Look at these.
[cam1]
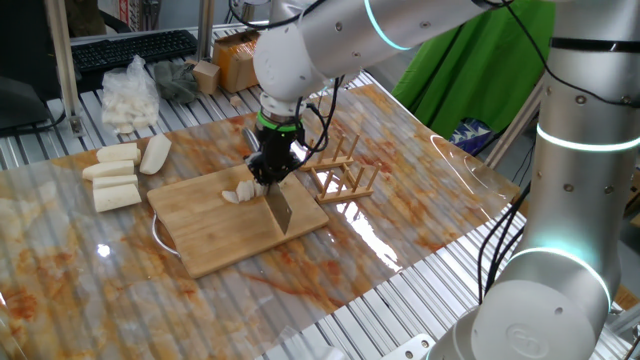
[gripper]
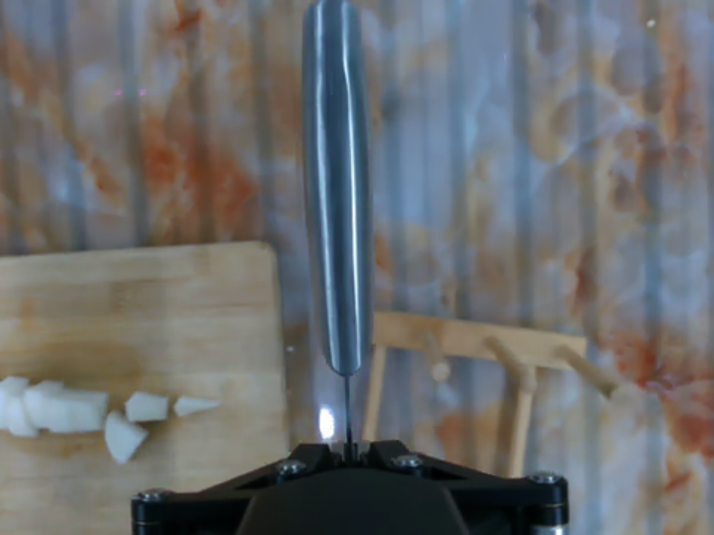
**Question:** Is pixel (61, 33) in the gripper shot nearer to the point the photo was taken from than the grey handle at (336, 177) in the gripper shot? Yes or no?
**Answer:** no

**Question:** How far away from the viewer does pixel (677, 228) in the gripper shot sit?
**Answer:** 42.8cm

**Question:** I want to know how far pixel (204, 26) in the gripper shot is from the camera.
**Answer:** 41.8cm

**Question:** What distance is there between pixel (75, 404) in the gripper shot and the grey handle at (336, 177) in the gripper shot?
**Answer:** 30.2cm

